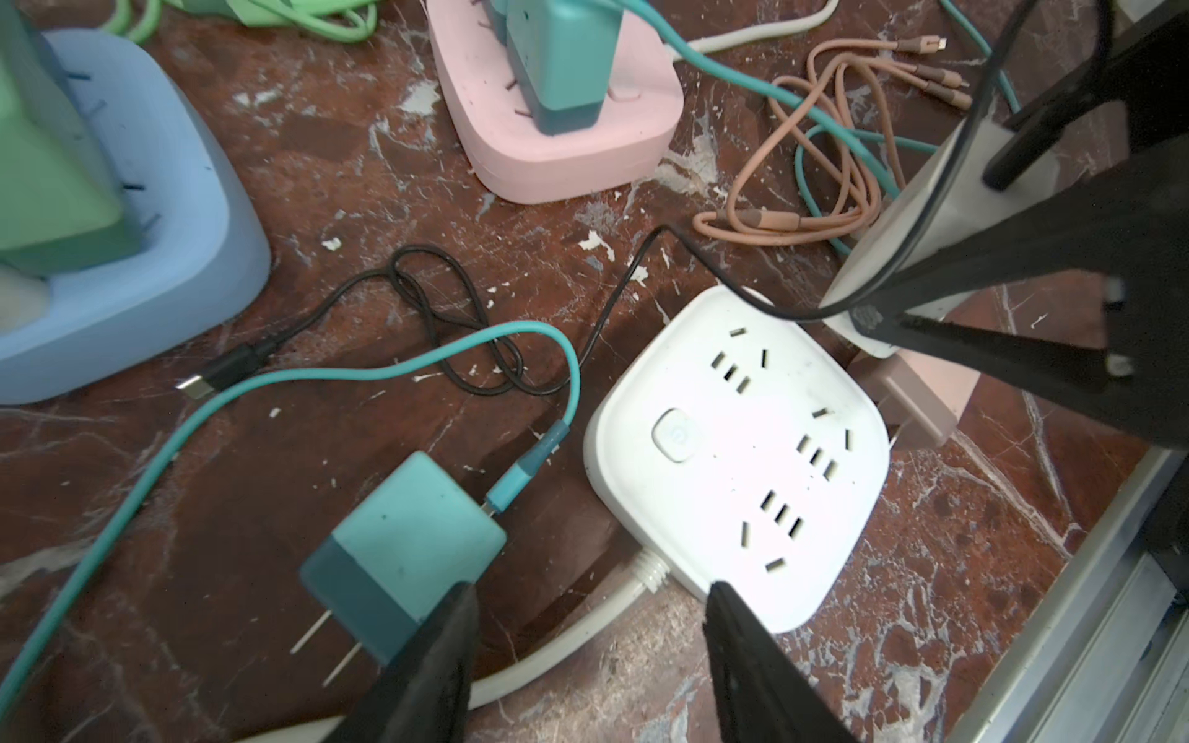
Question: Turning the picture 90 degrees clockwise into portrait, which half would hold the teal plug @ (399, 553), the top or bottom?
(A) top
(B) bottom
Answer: A

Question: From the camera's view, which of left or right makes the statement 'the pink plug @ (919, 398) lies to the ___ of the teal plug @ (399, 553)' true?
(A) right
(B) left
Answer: A

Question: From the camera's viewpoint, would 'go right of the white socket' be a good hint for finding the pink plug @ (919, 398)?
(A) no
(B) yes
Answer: B

